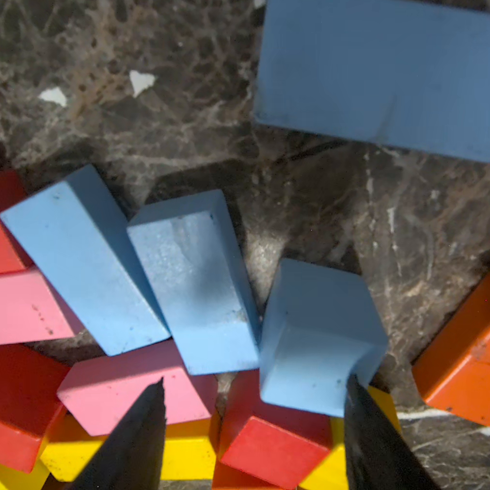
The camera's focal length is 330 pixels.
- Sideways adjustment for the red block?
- Laterally, the red block lies away from the gripper tips by 0.3 inches to the right.
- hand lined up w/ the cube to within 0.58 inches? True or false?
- false
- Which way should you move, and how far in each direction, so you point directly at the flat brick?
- In the wrist camera view, aligning the jaws with the flat brick takes a move of 1.3 inches to the right and 3.2 inches up.
